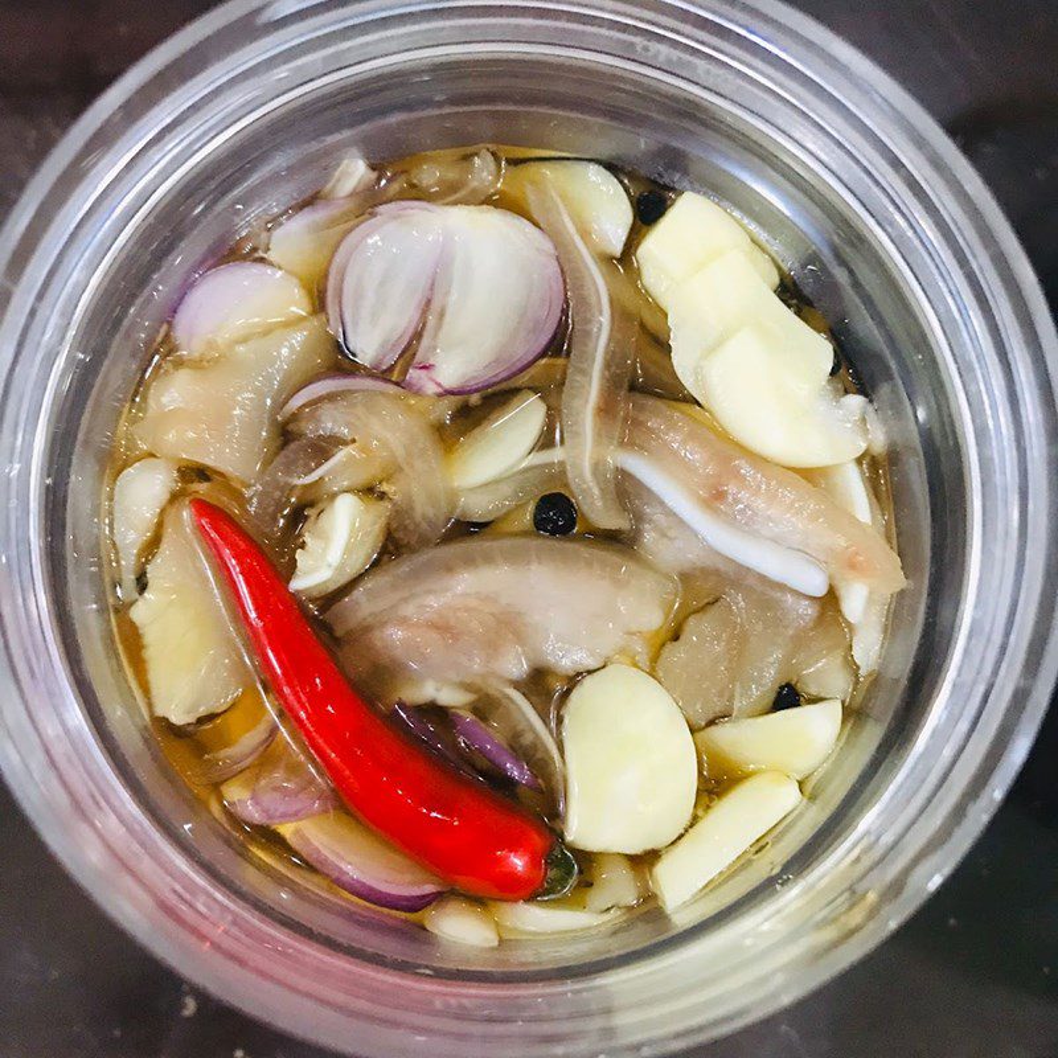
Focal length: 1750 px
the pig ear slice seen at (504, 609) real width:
1.5 centimeters.
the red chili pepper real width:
0.8 centimeters.
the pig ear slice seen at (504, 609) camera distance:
18.5 centimeters.
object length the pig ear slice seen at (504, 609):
3.6 centimeters.
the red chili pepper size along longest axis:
5.4 centimeters.
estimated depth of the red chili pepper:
18.3 centimeters.
